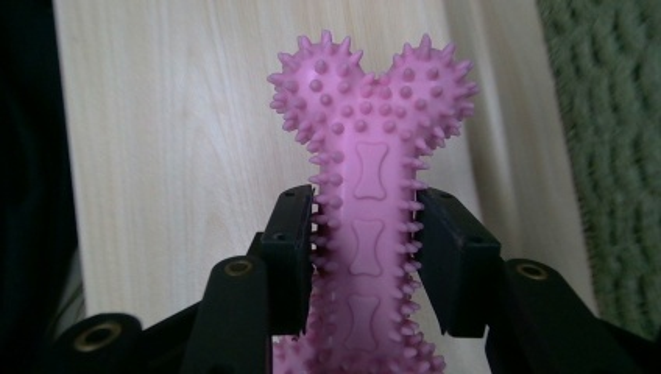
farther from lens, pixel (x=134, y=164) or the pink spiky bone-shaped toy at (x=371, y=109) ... pixel (x=134, y=164)
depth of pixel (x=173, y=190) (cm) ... 16.7
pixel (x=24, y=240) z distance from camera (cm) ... 22.0
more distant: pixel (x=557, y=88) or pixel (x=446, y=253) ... pixel (x=557, y=88)
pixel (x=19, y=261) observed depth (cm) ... 21.7
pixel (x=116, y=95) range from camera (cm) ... 17.3
